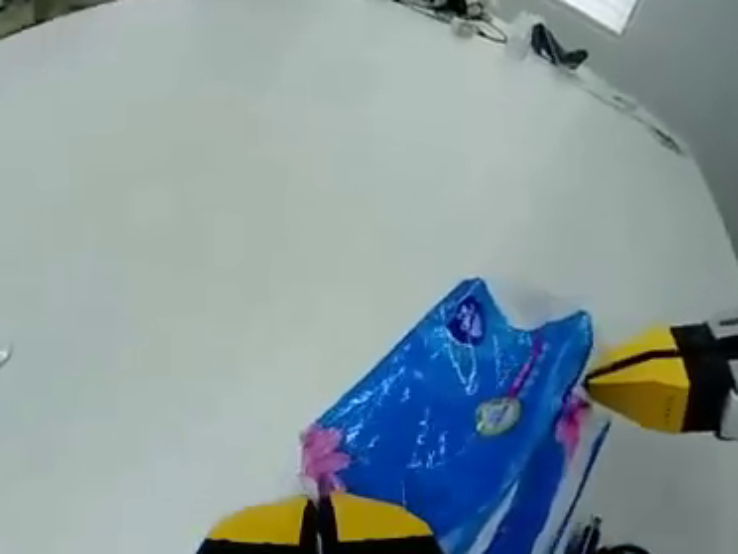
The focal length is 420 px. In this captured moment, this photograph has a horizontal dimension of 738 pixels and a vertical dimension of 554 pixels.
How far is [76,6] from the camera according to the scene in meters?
1.66

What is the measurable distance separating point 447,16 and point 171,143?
3.000ft

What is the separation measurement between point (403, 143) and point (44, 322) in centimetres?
31.3

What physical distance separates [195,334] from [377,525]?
0.14 m

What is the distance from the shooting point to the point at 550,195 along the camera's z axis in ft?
1.29

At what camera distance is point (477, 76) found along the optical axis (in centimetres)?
59.7

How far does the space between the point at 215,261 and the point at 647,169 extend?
2.440ft

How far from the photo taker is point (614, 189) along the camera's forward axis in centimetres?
47.7

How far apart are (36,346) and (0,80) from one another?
15.95 inches

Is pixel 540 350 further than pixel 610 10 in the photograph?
No

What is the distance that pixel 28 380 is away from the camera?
14.4 cm

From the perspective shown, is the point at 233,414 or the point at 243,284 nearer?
the point at 233,414

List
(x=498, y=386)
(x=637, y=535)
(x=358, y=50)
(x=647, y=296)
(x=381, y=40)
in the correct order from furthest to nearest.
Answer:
(x=381, y=40)
(x=358, y=50)
(x=647, y=296)
(x=637, y=535)
(x=498, y=386)

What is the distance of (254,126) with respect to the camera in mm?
323

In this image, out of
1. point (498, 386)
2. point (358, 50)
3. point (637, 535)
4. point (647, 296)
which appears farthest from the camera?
point (358, 50)

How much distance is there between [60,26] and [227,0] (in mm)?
298

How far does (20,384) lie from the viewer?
0.463ft

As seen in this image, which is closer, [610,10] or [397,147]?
[397,147]

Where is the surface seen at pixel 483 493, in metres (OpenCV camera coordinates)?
(0.040, 0.070, 0.121)

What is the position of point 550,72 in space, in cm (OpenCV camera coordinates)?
(44.6, -49.3, 85.4)

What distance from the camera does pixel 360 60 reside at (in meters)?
0.49

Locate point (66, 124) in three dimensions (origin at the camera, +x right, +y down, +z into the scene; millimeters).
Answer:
(-251, -138, 270)

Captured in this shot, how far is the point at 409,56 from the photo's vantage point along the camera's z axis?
563mm
